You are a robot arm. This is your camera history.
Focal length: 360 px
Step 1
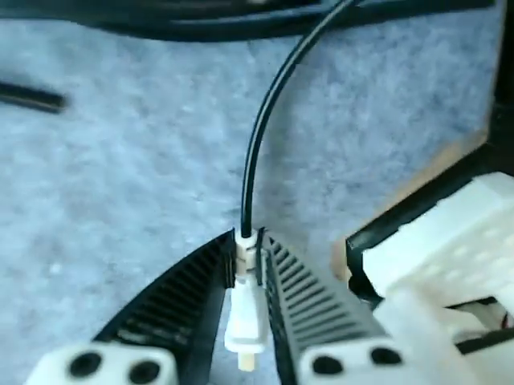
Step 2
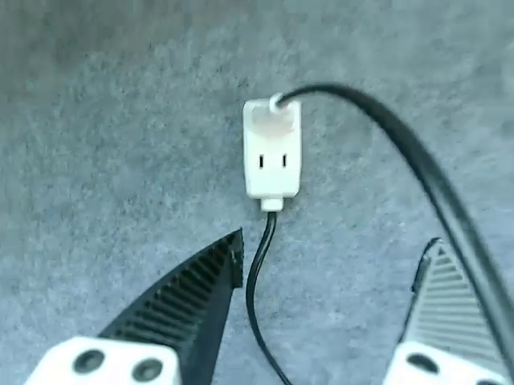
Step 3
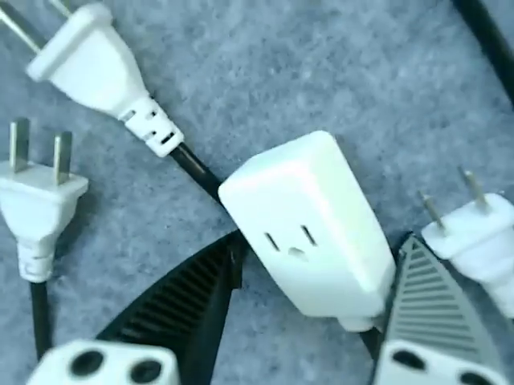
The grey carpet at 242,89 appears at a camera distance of 9.5 cm.
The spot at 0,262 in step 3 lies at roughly 12.0 cm from the camera.
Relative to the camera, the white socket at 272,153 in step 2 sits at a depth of 17.7 cm.
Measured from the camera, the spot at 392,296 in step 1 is 12.3 cm away.
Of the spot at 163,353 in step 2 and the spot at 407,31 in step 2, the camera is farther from the spot at 407,31 in step 2.
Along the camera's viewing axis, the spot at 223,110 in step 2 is 20.7 cm out.
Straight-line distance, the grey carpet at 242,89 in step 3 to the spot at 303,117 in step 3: 1.8 cm.
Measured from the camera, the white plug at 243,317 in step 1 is 12.7 cm away.
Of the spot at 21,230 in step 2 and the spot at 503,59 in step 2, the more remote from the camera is the spot at 21,230 in step 2.
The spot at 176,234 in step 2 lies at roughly 21.9 cm from the camera.
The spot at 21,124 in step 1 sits 9.7 cm from the camera.
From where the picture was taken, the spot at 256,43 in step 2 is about 19.9 cm away.
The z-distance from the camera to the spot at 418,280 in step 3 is 9.5 cm.
